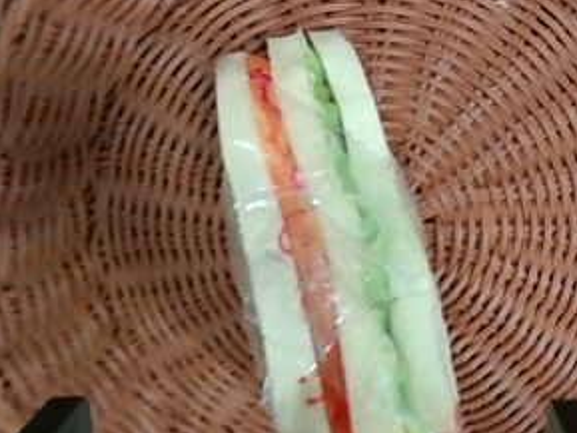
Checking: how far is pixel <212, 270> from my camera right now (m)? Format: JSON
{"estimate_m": 0.303}
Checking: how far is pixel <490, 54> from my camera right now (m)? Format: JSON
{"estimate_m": 0.271}
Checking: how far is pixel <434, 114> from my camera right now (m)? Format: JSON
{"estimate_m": 0.277}
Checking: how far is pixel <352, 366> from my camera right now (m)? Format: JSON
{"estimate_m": 0.196}
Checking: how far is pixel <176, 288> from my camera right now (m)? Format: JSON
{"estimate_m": 0.307}
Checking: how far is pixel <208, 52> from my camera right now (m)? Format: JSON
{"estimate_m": 0.287}
